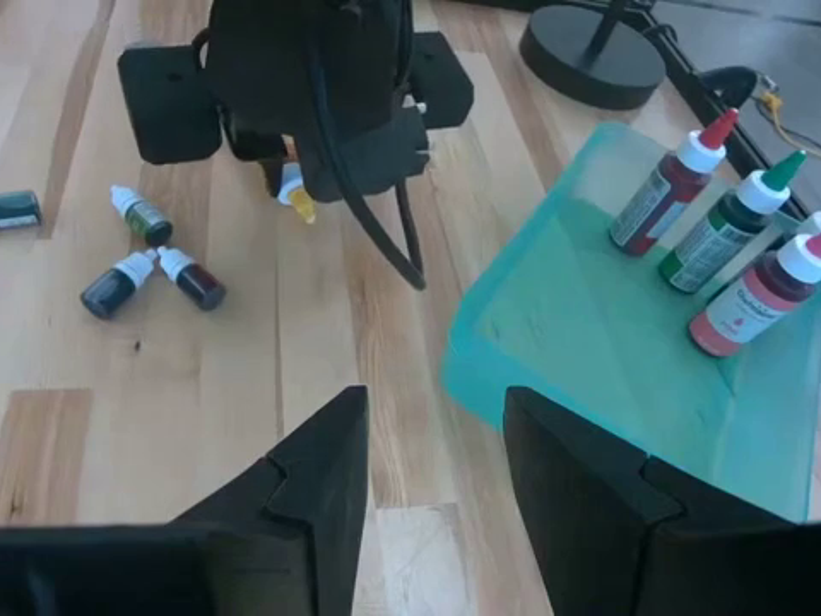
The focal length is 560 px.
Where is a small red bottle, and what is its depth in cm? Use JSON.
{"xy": [678, 180], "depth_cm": 37.5}
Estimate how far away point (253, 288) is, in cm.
34.1
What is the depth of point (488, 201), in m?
0.436
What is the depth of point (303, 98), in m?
0.187
